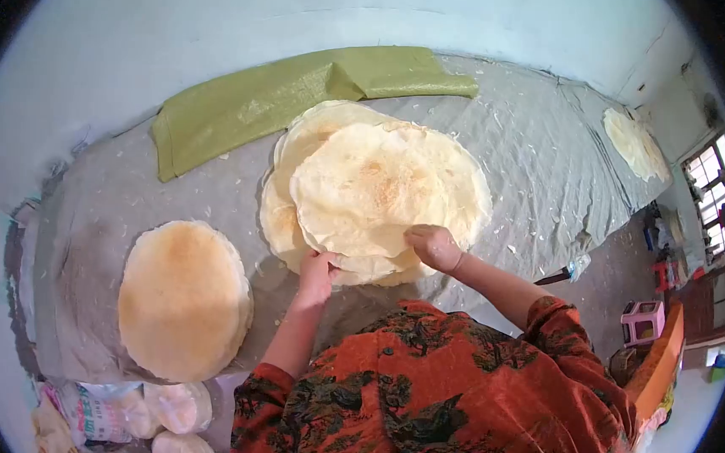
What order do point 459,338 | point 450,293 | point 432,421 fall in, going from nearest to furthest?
1. point 432,421
2. point 459,338
3. point 450,293

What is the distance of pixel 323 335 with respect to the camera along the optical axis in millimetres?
523

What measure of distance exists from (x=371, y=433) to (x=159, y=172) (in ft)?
2.663

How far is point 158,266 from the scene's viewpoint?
1.443ft

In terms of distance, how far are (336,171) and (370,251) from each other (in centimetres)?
21.0

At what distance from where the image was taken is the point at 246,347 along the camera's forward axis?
481 millimetres

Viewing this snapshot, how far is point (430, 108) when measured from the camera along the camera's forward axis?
77.8 cm

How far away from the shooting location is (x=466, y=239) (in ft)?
1.946

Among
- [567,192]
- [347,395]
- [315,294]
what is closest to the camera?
[347,395]

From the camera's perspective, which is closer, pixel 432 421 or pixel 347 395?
pixel 432 421

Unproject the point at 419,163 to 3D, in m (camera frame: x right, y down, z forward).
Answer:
(0.147, -0.163, 0.650)

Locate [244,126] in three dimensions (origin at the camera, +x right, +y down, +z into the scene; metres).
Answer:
(-0.329, -0.291, 0.649)

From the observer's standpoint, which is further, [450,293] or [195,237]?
[450,293]

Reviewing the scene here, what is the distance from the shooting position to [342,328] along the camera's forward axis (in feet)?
1.749

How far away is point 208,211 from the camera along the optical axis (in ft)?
1.902

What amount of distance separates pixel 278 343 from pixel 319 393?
14.9 cm

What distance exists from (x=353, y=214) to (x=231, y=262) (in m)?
0.288

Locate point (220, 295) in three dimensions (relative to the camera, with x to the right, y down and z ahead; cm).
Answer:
(-28.2, 13.4, 44.8)

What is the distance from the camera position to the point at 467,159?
0.697 meters

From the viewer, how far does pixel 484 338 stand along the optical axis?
0.277 metres

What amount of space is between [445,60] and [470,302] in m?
0.919

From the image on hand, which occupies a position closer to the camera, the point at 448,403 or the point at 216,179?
the point at 448,403

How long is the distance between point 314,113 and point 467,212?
1.635 ft
